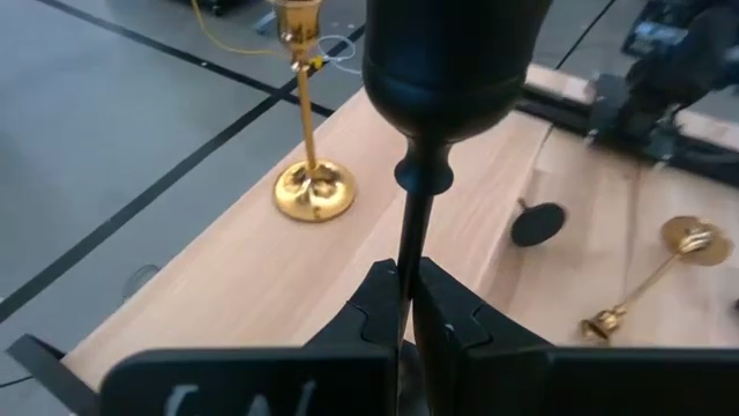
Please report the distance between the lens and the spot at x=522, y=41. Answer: That's 6.7cm.
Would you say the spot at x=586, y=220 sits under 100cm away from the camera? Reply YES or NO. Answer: YES
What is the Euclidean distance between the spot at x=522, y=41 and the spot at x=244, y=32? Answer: 276.7cm
